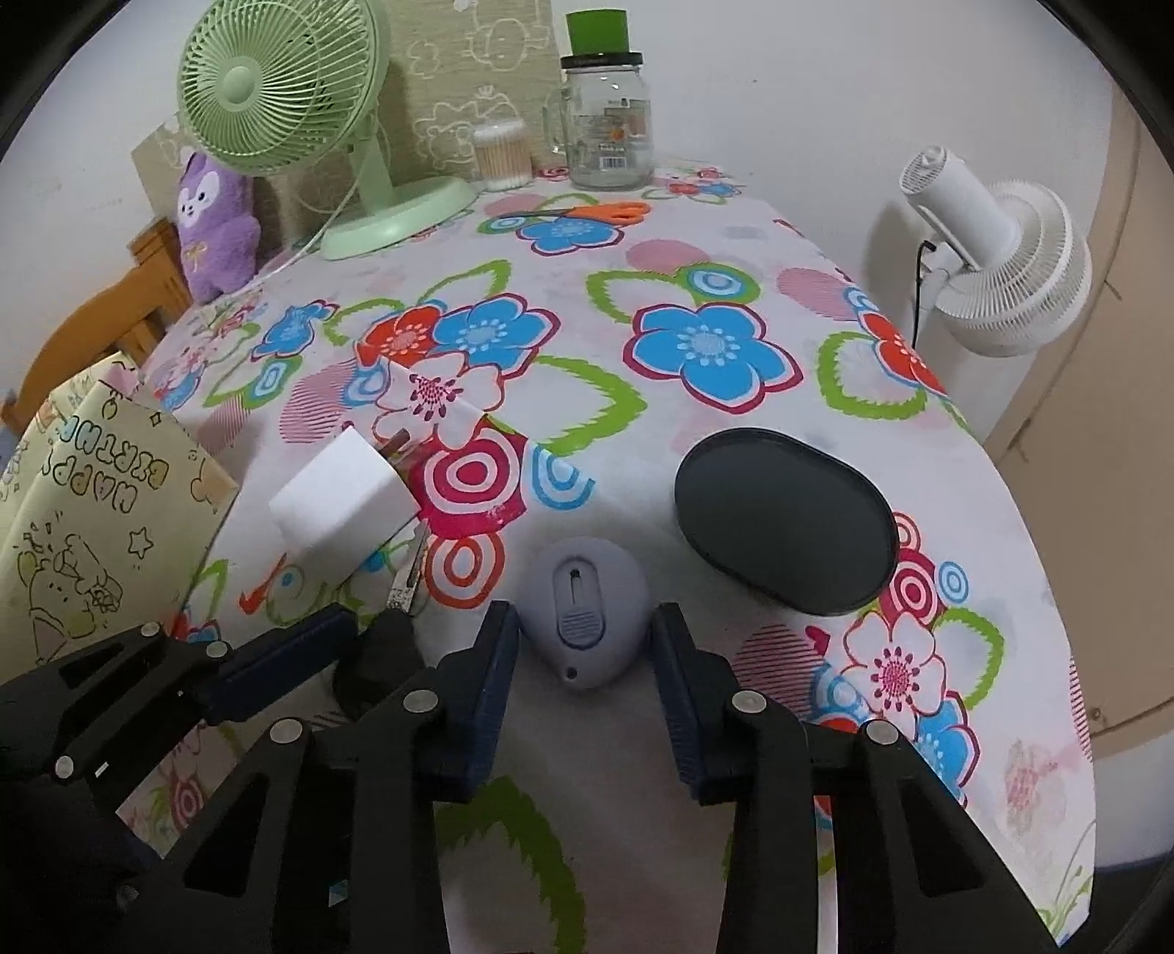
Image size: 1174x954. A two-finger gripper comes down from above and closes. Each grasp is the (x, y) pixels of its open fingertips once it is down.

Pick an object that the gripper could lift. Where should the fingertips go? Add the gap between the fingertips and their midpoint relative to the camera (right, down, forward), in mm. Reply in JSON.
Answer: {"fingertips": [[737, 648], [820, 445]], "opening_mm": 85, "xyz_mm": [66, 9, 133]}

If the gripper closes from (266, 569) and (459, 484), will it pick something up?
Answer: Yes

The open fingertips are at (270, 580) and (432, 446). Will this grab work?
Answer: Yes

